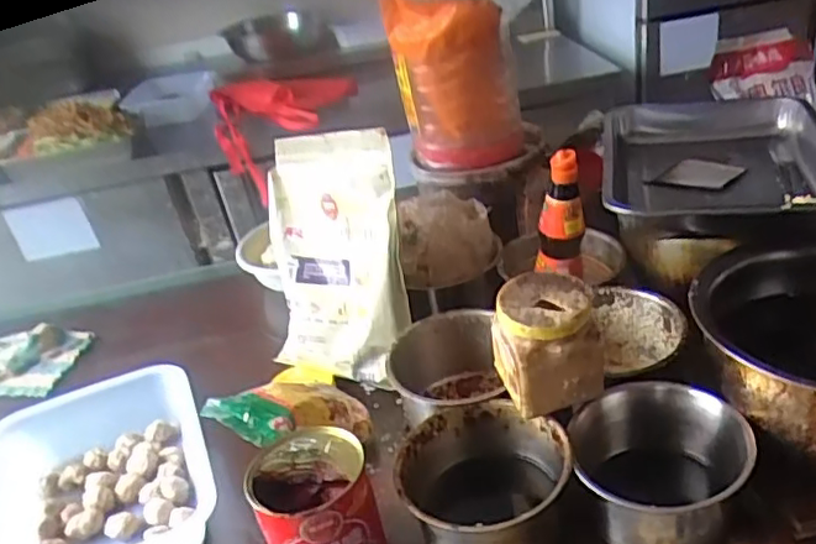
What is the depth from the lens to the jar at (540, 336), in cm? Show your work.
Opposite edges: (547, 271), (547, 415)
Physical size parallel to the image plane ~ 13.2 cm
Size in the image = 415 - 271 = 144 px
Focal length ~ 710 px
Depth = focal length * physical size / size in the image = 710 * 13.2 / 144 = 65.1 cm
